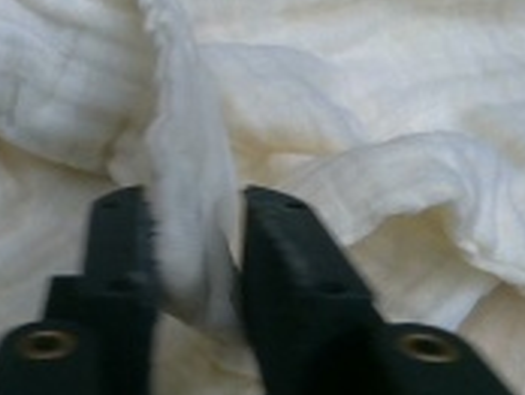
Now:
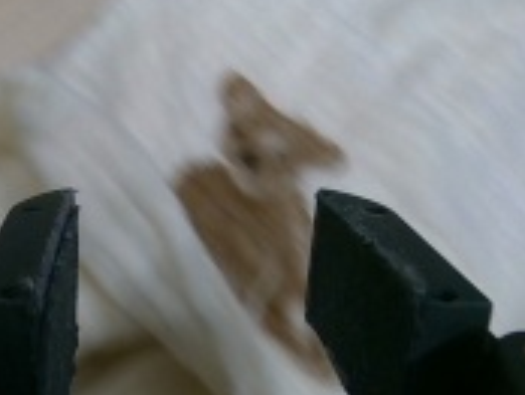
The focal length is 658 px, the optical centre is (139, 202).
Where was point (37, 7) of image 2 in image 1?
hidden
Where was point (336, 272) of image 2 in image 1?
on the gripper
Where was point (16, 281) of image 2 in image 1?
on the gripper
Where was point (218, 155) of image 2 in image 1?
hidden
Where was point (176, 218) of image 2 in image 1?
out of view
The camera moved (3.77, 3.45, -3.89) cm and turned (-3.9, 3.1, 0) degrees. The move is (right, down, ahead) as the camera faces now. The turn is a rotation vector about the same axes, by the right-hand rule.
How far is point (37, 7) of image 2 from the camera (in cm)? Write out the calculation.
In image 1: hidden, so can't triangulate
Estimated depth ~ 20.1 cm
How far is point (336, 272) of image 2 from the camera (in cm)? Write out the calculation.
In image 1: it moves with the camera, so can't triangulate
Estimated depth ~ 9.4 cm
